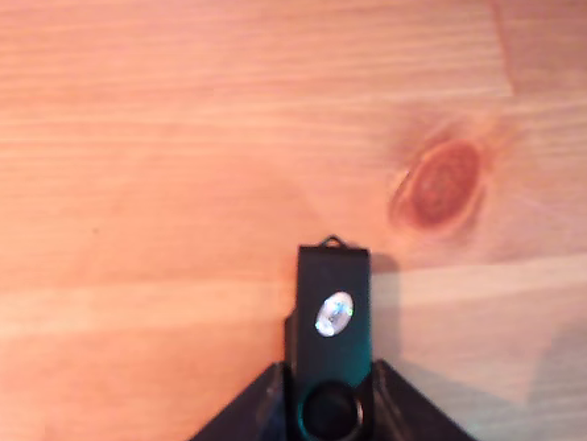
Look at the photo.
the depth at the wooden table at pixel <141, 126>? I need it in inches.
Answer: About 6.8 inches.
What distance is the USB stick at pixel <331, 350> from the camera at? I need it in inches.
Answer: About 5.1 inches.
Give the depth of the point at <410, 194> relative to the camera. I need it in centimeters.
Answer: About 16.6 centimeters.
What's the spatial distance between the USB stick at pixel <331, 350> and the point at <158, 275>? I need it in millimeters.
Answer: About 54 millimeters.
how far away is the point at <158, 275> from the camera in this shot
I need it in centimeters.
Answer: About 15.7 centimeters.
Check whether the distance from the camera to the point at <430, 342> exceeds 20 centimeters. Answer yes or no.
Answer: No.
